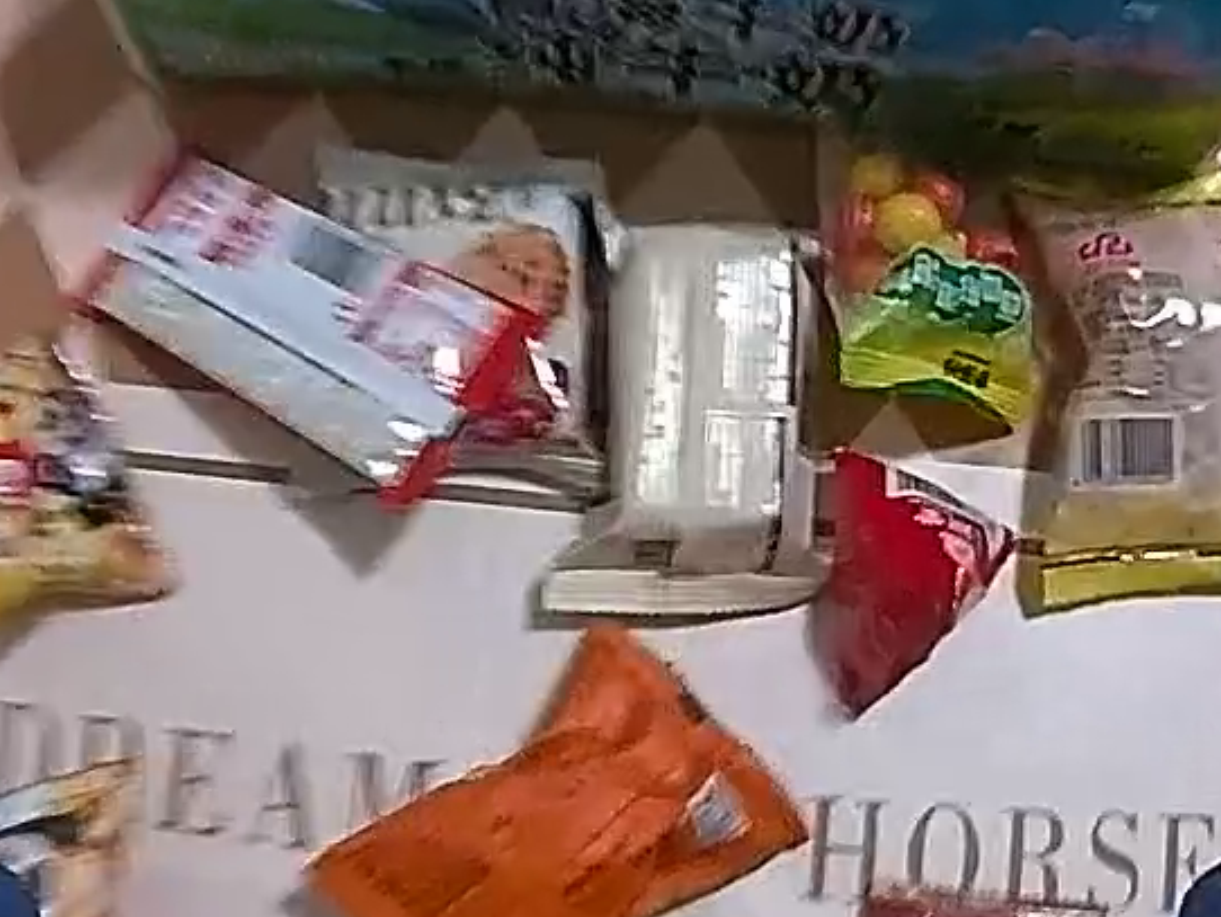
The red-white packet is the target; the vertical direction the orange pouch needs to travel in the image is up.
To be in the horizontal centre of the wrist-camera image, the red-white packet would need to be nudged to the right.
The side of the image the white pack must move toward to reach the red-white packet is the left.
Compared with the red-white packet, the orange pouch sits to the right in the photo.
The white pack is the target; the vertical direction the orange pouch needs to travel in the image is up.
